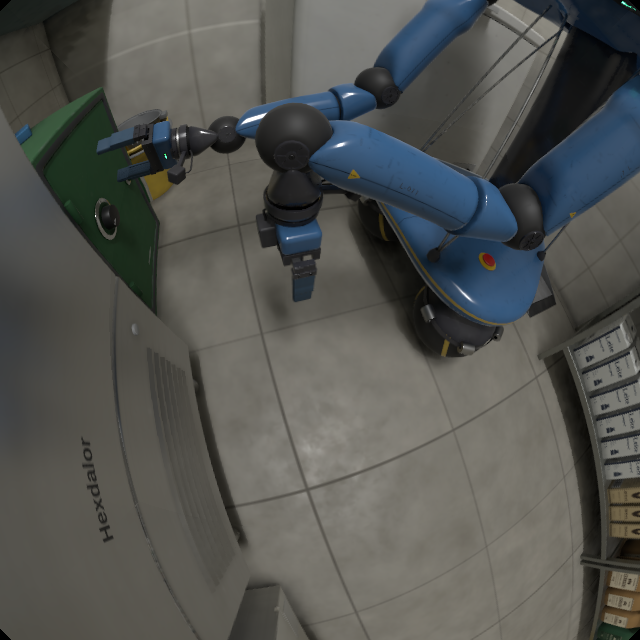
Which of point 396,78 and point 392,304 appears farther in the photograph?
point 392,304

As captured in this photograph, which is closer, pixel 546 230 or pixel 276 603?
pixel 546 230

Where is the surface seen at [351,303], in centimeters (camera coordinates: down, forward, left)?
(-4.6, 73.6, -8.7)

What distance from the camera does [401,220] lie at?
0.535m

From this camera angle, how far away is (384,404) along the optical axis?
0.628 metres

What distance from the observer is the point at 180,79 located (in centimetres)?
72.3

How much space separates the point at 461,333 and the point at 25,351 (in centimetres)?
66.2

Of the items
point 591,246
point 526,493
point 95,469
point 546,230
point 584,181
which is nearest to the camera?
point 95,469

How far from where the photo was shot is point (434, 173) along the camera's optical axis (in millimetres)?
230

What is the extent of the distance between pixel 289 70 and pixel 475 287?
71.8cm

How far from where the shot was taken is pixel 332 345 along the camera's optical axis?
2.235 feet

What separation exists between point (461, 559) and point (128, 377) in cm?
86.8

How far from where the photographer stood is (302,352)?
0.667 metres

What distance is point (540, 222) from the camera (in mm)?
247

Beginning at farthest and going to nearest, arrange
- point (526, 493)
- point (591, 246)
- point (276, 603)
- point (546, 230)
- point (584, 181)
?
point (591, 246), point (526, 493), point (276, 603), point (546, 230), point (584, 181)

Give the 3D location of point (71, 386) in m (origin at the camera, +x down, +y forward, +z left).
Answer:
(0.055, 0.149, 0.205)

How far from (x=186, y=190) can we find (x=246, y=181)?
0.249 meters

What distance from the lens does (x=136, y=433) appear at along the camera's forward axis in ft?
0.754

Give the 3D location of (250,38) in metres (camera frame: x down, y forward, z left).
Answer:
(-1.195, 0.656, 0.295)

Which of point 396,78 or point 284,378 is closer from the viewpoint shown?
point 396,78

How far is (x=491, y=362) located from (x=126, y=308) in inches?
34.95

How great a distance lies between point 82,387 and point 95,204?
45.0cm

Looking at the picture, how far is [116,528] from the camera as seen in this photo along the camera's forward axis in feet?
0.420
